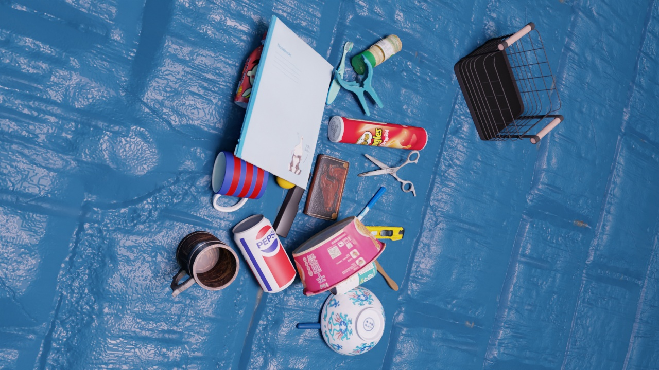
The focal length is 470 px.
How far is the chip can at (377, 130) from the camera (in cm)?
96.4
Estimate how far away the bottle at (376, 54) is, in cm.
95.1
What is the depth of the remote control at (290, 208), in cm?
90.1
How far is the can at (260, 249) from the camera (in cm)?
85.3
